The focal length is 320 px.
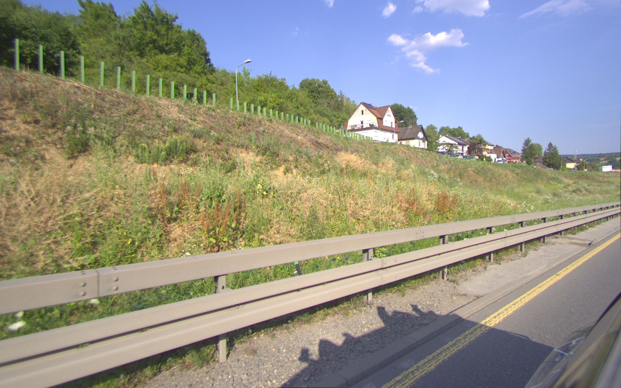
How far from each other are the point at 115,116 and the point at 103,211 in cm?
589

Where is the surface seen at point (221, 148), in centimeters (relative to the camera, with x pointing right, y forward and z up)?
(-308, 1163, 147)

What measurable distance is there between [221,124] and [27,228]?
9538 millimetres

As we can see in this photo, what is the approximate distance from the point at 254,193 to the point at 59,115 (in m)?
5.44

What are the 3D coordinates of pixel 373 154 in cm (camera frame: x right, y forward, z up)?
(489, 2328, 248)

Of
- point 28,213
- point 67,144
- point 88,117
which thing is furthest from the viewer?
point 88,117

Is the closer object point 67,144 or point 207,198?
point 207,198

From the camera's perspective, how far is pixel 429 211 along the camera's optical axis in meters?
10.6

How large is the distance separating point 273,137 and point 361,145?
41.3ft

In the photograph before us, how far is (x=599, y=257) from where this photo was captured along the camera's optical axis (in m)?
7.19

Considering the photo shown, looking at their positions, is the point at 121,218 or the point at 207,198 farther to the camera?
the point at 207,198

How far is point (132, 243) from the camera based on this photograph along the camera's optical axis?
4.79 metres

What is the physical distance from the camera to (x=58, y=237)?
15.0 ft

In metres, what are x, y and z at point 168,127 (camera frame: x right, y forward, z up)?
(-4.65, 10.83, 2.05)

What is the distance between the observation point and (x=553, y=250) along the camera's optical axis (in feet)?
25.1

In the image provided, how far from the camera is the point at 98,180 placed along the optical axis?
5146mm

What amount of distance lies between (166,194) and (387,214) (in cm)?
607

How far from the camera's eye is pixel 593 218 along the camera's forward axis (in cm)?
1192

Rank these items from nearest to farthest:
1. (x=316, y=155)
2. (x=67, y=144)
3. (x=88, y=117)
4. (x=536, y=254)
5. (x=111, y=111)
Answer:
(x=536, y=254)
(x=67, y=144)
(x=88, y=117)
(x=111, y=111)
(x=316, y=155)

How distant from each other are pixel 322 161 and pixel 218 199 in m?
8.86

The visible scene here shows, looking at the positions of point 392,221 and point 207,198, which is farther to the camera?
point 392,221

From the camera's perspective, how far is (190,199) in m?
6.27

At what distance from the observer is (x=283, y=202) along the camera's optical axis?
24.1ft
